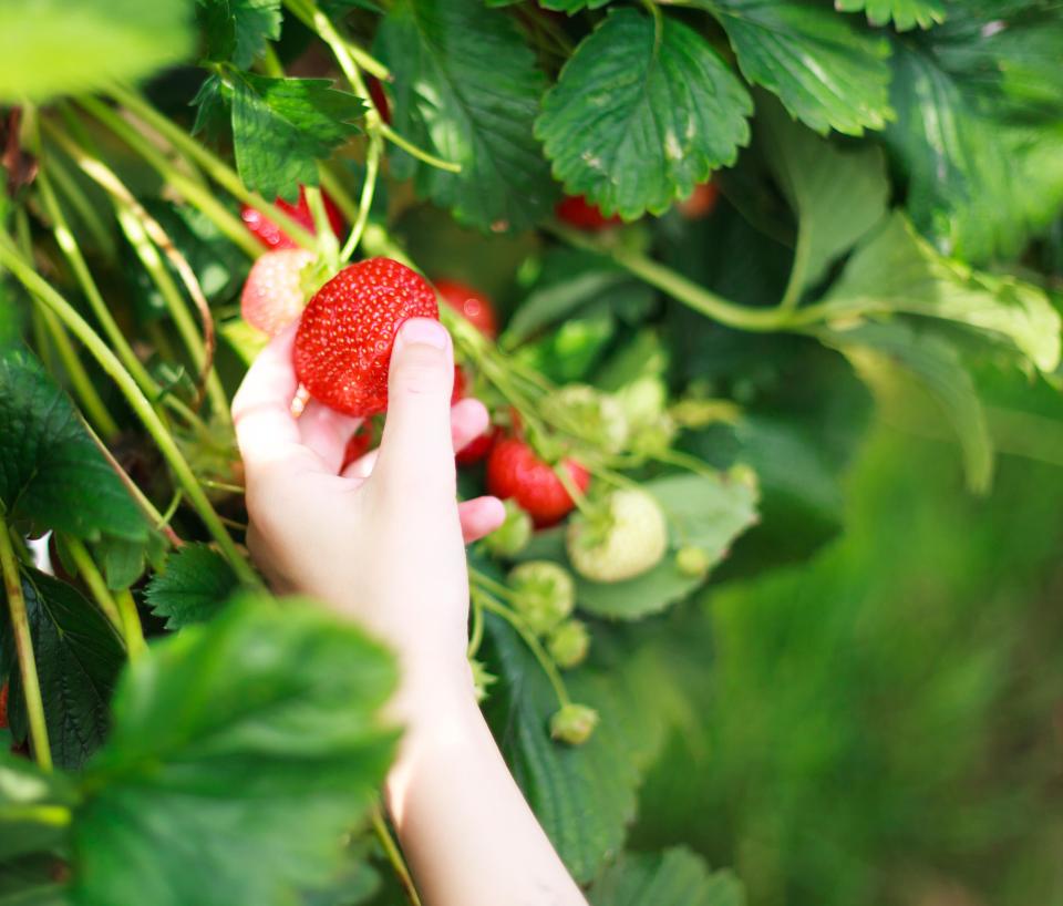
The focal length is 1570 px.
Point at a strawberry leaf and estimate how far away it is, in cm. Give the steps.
Location: (642, 115)
Edge pixels: (556, 175), (722, 60)
Apparent size = √((722 - 556)² + (175 - 60)²) = 202 px
Actual size ≈ 5.2 cm
Distance = focal length · actual size / apparent size = 1570 · 5.2 / 202 = 40.4 cm
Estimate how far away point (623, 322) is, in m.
0.53
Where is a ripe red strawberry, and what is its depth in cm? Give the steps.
Location: (358, 333)
Edge pixels: (320, 401), (396, 261)
Apparent size = √((396 - 320)² + (401 - 261)²) = 159 px
Actual size ≈ 3.7 cm
Distance = focal length · actual size / apparent size = 1570 · 3.7 / 159 = 36.5 cm
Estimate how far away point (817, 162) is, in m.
0.48
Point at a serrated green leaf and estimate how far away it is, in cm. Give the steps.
Location: (560, 769)
Edge pixels: (487, 616), (611, 855)
Apparent size = √((611 - 487)² + (855 - 616)²) = 269 px
Actual size ≈ 7.5 cm
Distance = focal length · actual size / apparent size = 1570 · 7.5 / 269 = 43.8 cm
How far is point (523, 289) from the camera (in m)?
0.51
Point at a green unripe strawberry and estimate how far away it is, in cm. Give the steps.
Location: (618, 537)
Edge pixels: (573, 564), (662, 513)
Apparent size = √((662 - 573)² + (564 - 513)²) = 103 px
Actual size ≈ 2.9 cm
Distance = focal length · actual size / apparent size = 1570 · 2.9 / 103 = 44.2 cm
